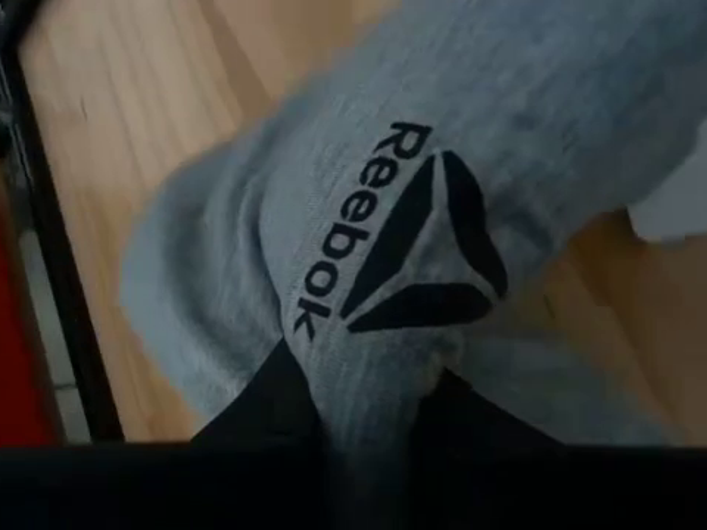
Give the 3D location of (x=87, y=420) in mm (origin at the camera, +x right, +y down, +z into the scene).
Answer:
(-235, 138, 399)

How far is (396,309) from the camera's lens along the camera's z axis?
8.1 cm

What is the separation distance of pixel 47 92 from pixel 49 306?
21.1 centimetres

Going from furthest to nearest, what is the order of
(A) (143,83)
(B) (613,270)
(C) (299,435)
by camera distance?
(A) (143,83) → (B) (613,270) → (C) (299,435)

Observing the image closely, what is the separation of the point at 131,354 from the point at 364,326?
1.203 feet

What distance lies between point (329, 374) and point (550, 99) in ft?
0.25

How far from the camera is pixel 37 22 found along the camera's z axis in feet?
1.47

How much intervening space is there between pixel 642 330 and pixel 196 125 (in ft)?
0.95

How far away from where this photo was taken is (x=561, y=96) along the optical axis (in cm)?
10.6

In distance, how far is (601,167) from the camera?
0.11 m

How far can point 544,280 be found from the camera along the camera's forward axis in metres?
0.22

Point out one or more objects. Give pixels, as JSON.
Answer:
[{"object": "Reebok logo", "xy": [417, 306]}]

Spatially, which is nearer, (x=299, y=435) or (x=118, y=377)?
(x=299, y=435)

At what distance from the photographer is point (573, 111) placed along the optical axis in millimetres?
106

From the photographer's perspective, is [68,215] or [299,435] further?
[68,215]

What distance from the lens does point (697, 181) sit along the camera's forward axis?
0.19m

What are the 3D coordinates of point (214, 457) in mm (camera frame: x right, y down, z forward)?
(-11, 15, 35)

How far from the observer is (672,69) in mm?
102
